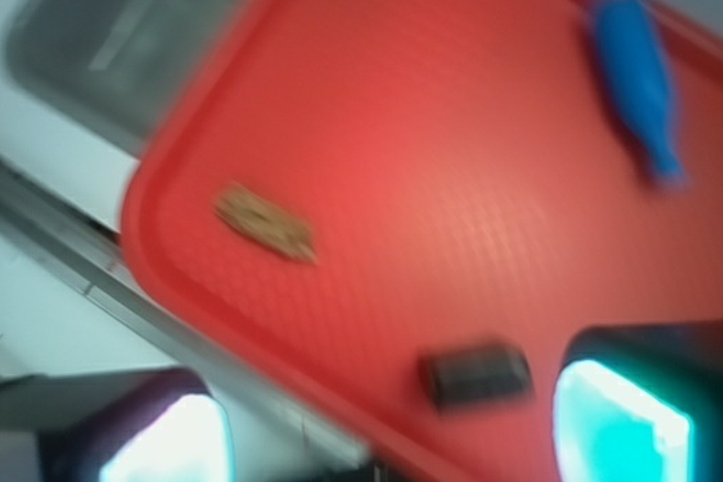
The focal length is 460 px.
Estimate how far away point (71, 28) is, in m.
0.286
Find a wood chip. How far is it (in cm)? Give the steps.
Pixel: (250, 215)
Edge pixels: (219, 196), (314, 251)
Size in the image = √((314 − 219)² + (251 − 196)²) = 110 px
Physical size ≈ 6.2 cm
Distance from the camera = focal length × physical size ÷ size in the image = 460 × 6.2 ÷ 110 = 25.9 cm
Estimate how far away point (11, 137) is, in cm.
27.5
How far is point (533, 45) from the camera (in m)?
0.268
